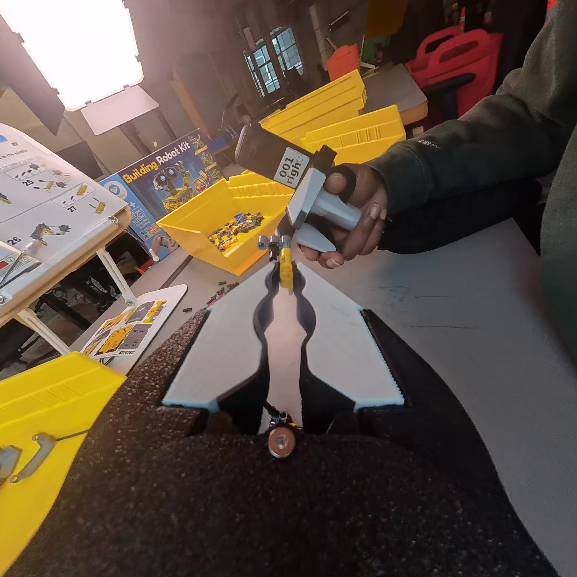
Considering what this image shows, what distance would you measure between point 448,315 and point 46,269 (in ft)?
1.487

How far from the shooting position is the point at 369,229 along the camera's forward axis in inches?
9.78

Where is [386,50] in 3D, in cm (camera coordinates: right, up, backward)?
(107.9, 262.0, -267.0)

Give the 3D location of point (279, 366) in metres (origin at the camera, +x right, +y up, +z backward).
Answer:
(-0.010, -0.082, -0.255)

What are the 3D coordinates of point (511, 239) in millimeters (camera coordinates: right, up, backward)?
(233, 51, -252)

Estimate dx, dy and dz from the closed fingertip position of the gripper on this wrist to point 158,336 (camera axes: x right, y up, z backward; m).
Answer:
(-0.214, -0.093, -0.244)

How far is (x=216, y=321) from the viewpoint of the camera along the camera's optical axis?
91mm

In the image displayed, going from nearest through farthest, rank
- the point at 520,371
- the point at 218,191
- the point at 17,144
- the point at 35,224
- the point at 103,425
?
the point at 103,425
the point at 520,371
the point at 35,224
the point at 17,144
the point at 218,191

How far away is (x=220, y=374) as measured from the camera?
7.1 centimetres

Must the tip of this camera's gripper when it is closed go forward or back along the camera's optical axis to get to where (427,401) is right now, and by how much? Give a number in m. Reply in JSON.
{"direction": "back", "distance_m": 0.088}

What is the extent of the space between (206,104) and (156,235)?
4.179m

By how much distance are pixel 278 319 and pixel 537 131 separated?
1.102ft

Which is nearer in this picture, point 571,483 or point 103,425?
point 103,425

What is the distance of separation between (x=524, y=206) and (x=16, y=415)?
24.61 inches

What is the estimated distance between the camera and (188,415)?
0.199 feet

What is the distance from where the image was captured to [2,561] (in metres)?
0.217

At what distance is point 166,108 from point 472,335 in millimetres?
4388

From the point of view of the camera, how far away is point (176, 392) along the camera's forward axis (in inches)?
2.60

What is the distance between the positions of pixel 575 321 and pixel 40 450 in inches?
20.93

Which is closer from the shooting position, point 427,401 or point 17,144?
point 427,401

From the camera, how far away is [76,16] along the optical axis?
0.435 metres

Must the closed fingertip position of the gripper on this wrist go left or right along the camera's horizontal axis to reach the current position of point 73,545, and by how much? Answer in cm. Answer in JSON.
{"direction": "left", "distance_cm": 3.5}

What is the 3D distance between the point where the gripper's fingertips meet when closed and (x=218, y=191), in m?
0.565

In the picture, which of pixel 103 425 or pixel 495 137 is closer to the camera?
pixel 103 425

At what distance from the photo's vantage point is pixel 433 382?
6.9cm

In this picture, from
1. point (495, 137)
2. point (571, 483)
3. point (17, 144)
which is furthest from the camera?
point (17, 144)

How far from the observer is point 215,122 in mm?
3780
